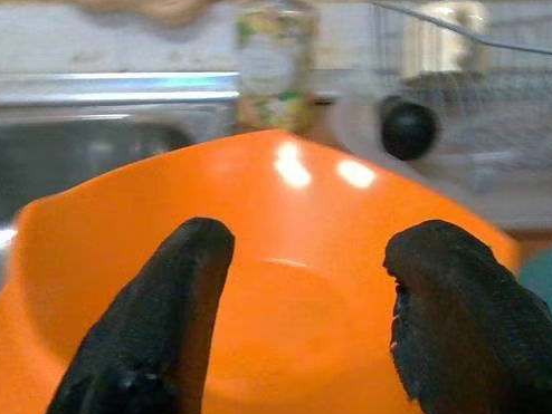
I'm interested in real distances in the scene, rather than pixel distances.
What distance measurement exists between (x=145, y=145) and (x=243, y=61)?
0.479 ft

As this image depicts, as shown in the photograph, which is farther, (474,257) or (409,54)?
(409,54)

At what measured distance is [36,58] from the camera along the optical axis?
1.789 feet

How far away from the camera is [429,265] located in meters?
0.08

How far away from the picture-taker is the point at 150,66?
55.3cm

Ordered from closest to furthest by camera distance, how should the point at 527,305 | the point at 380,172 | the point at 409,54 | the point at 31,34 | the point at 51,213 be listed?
1. the point at 527,305
2. the point at 51,213
3. the point at 380,172
4. the point at 409,54
5. the point at 31,34

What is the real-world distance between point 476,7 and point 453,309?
419 millimetres

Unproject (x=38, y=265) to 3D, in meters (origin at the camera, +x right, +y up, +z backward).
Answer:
(-0.094, -0.023, -0.179)

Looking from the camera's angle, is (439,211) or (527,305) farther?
(439,211)

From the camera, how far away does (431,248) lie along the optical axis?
0.285ft

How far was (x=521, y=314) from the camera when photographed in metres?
0.07

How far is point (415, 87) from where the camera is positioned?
0.46 metres

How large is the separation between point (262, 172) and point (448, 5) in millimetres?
297

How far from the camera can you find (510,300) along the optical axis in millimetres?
68

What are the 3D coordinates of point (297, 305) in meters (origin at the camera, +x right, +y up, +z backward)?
(0.011, -0.050, -0.229)

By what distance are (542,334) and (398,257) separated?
3.7cm

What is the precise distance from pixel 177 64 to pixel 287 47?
0.638ft

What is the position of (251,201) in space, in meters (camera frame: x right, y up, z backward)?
(-0.014, 0.003, -0.260)

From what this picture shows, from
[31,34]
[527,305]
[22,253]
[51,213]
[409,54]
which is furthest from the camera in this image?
[31,34]

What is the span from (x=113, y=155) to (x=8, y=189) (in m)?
0.13

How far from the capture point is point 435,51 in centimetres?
42.1

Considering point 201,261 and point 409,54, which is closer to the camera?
point 201,261

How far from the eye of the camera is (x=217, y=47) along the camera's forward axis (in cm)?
54.2
